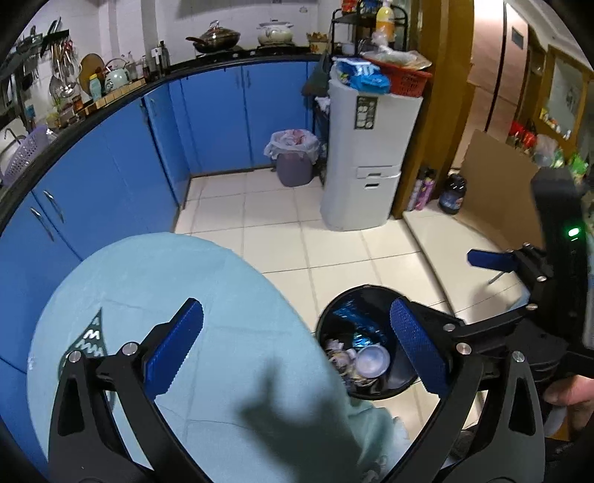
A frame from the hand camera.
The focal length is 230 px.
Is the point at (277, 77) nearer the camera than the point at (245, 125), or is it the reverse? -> The point at (277, 77).
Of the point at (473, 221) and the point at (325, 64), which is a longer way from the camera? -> The point at (473, 221).
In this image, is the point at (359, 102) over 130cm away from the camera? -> No.
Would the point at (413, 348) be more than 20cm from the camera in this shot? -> No.
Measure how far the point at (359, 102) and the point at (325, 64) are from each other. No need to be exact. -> ~59cm.
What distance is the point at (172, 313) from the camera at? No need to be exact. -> ~24cm.
